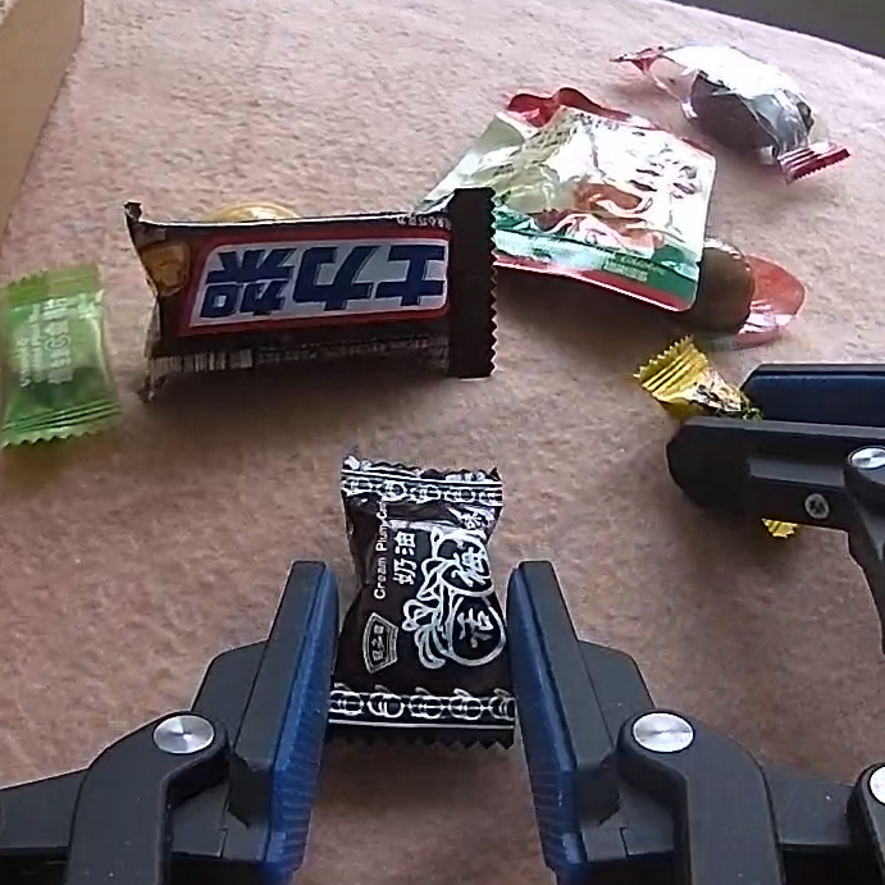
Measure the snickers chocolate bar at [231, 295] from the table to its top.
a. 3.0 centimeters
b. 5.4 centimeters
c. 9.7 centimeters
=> a.
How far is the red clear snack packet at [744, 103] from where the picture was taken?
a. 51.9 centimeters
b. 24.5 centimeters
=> b.
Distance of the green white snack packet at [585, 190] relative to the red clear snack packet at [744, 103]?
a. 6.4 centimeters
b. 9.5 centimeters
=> b.
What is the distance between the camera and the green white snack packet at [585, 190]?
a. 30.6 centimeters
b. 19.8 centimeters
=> b.
